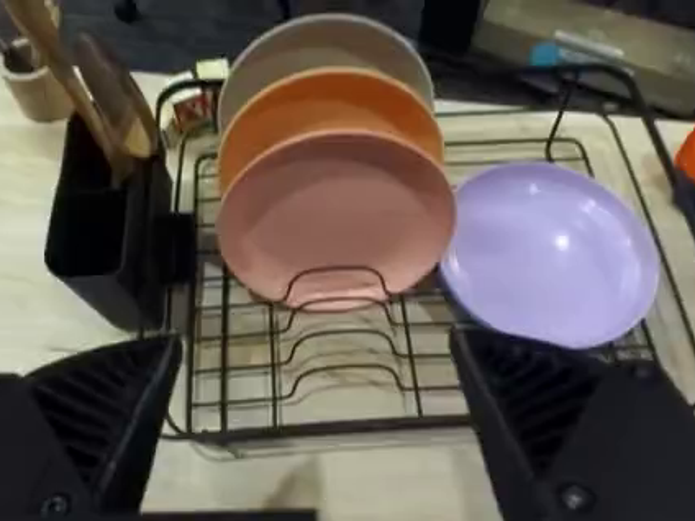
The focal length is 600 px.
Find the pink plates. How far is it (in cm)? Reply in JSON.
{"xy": [336, 221], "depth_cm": 45.5}
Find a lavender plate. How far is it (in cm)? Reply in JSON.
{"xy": [549, 254], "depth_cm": 50.4}
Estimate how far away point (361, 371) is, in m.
0.48
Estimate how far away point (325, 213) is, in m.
0.45
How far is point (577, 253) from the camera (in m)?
0.50
